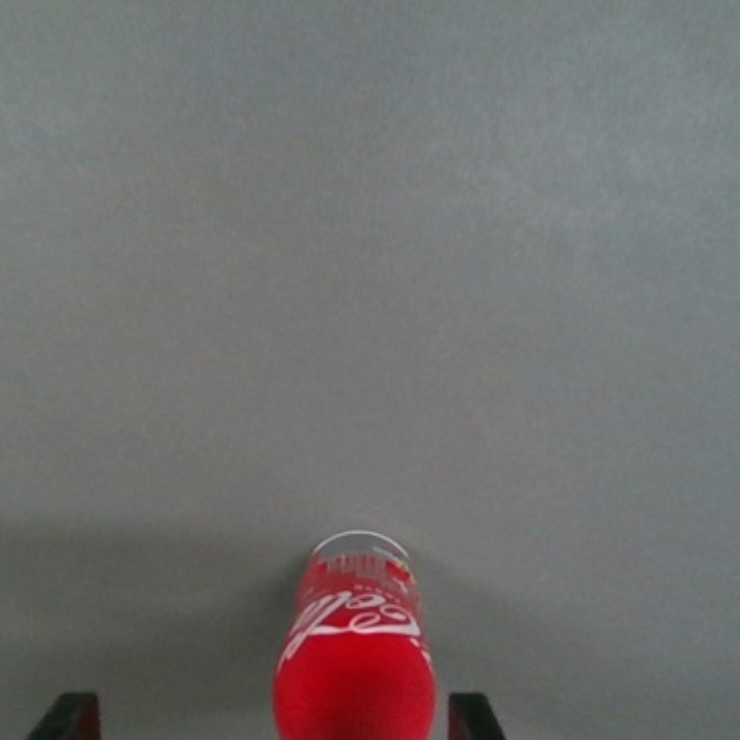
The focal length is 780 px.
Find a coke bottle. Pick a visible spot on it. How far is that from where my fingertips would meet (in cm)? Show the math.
Where the fingertips would meet: at (263, 721), depth: about 15.5 cm
Coke bottle: at (352, 720), depth: about 19.9 cm
Forward = object depth - fingertip depth = 19.9 - 15.5 = 4.4 cm
Right of the fingertips: about 2.0 cm
Down from the fingertips: about 1.5 cm
Straight-line distance = sqrt(forward^2 + right^2 + down^2) = sqrt(4.4^2 + 2.0^2 + 1.5^2) = 5.1 cm
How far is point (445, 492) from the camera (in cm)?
33.9
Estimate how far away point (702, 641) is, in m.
0.342
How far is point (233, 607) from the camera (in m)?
0.352
